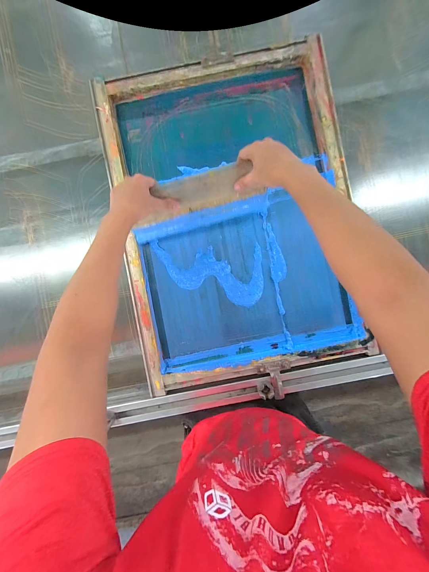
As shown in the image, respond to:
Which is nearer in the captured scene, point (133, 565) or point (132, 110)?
point (133, 565)

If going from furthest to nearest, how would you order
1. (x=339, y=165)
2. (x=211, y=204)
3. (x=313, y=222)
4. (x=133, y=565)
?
(x=339, y=165) > (x=211, y=204) > (x=313, y=222) > (x=133, y=565)

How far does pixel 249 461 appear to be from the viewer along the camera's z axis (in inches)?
11.95

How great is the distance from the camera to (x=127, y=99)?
22.56 inches

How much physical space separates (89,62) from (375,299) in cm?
83.8

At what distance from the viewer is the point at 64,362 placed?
25.8 cm

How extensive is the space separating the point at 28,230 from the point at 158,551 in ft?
2.320

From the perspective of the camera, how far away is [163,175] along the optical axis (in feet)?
1.943

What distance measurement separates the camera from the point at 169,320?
1.968ft

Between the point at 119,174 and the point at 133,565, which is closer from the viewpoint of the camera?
the point at 133,565

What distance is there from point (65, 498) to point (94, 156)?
68.3cm

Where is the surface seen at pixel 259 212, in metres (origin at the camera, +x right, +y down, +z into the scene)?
(0.115, -0.189, 0.584)

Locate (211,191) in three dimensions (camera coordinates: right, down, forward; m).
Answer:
(-0.005, -0.199, 0.474)

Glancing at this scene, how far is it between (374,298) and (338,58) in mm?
943

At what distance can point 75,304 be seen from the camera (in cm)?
30.2

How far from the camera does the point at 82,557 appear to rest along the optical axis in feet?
0.514

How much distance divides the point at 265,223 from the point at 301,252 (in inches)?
4.82

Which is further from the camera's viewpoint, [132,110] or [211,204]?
[132,110]

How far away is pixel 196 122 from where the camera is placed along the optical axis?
0.586 metres

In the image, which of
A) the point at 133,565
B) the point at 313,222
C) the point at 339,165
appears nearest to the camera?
the point at 133,565

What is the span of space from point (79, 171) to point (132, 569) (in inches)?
28.18

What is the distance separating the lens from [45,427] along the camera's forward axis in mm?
212

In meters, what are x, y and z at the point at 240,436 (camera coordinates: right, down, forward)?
(0.040, 0.231, 0.345)
